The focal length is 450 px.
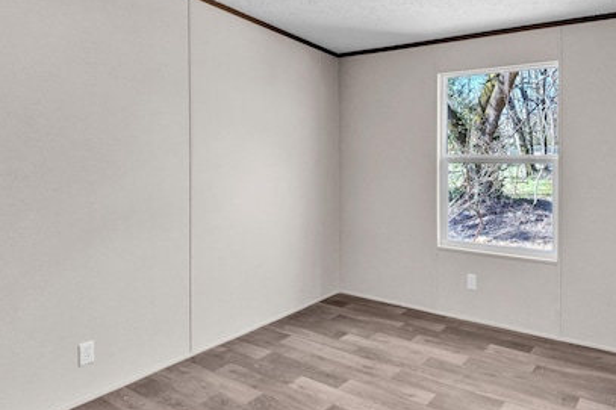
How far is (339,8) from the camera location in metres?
3.07

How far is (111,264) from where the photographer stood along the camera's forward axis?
2.79 metres

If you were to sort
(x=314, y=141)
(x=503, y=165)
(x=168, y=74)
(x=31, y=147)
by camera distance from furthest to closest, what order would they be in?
(x=314, y=141), (x=503, y=165), (x=168, y=74), (x=31, y=147)

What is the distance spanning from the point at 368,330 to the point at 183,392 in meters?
1.44

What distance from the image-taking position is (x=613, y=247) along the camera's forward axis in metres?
2.95

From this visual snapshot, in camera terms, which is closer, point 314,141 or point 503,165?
point 503,165

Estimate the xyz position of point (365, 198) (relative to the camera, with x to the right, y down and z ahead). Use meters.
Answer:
(0.57, -0.07, 4.33)

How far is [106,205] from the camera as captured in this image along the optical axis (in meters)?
2.73

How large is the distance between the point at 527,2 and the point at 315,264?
9.39ft

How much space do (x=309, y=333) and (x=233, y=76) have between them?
2050 mm

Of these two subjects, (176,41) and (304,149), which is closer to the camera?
(176,41)

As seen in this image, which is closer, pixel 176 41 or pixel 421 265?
pixel 176 41

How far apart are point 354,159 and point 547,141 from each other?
1.80m

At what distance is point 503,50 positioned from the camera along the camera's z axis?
333 cm

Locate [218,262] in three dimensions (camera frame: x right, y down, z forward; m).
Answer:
(-0.62, 0.40, 3.42)

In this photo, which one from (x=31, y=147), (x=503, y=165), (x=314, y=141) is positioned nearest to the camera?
(x=31, y=147)

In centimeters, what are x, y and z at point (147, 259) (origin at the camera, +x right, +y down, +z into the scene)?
(-95, 32, 297)

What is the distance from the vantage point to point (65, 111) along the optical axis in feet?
8.20

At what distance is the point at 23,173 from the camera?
2.38 m

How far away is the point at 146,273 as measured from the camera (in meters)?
2.97

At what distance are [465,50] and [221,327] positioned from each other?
114 inches

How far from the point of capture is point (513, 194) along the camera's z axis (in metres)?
3.47

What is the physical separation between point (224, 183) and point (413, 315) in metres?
1.96
